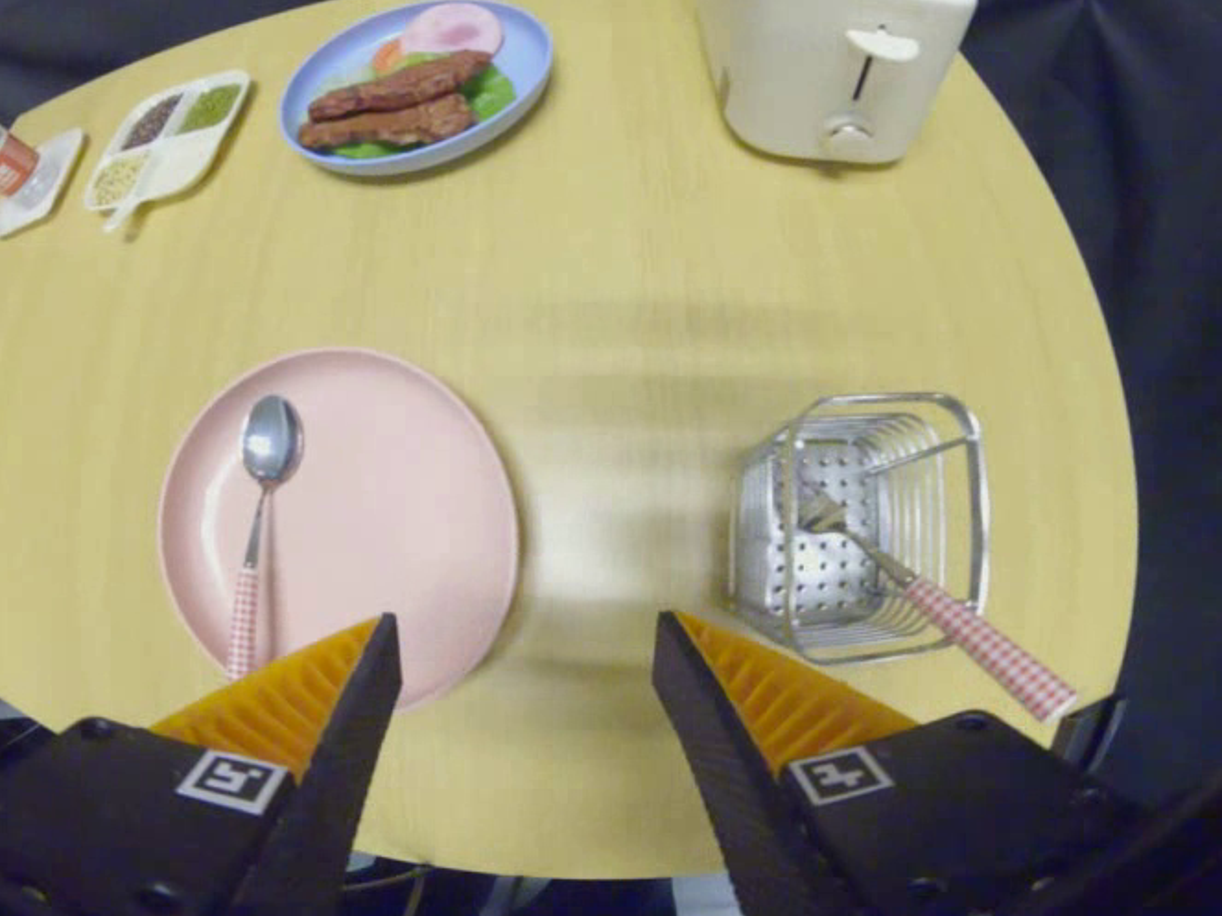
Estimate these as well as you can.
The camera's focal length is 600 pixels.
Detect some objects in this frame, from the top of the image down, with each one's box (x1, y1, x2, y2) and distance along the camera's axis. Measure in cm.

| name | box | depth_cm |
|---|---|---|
| grilled meat | [308, 50, 490, 122] | 34.8 |
| white divided sauce dish | [85, 70, 251, 232] | 39.2 |
| grilled meat | [299, 94, 476, 151] | 33.9 |
| pink plate | [159, 348, 520, 708] | 29.0 |
| metal wire basket | [728, 393, 988, 664] | 25.7 |
| silver spoon | [229, 394, 302, 678] | 29.8 |

